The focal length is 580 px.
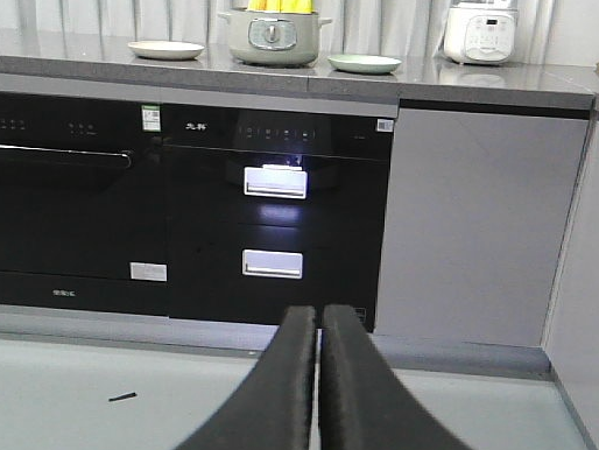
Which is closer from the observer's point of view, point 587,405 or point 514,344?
point 587,405

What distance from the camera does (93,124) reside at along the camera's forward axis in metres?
1.487

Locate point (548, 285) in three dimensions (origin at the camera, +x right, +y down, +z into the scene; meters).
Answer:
(0.672, 0.163, 1.548)

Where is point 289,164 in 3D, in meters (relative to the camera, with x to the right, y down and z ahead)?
(-0.025, -0.155, 1.485)

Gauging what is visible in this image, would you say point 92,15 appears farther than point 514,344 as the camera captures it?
Yes

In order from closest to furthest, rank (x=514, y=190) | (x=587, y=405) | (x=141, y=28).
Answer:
(x=587, y=405)
(x=514, y=190)
(x=141, y=28)

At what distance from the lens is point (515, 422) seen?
1.479 m

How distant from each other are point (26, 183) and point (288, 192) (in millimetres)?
694

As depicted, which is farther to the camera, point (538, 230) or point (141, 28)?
point (141, 28)

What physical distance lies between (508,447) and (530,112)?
0.809 metres

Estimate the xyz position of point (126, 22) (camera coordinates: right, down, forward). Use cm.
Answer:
(-59.6, -70.0, 200.2)

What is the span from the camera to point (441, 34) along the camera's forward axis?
1.914 metres

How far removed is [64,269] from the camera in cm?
165.9

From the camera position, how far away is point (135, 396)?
5.027 ft

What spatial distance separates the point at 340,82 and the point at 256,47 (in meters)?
0.244

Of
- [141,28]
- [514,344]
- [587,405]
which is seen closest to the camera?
[587,405]

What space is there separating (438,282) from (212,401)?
67.8 centimetres

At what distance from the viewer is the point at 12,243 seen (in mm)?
1636

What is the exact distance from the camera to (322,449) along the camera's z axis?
4.34 inches

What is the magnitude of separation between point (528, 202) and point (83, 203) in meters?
1.168

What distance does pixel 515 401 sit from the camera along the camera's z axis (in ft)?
5.104

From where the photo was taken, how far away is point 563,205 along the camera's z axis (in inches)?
57.24

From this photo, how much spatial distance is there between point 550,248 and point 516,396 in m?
0.415
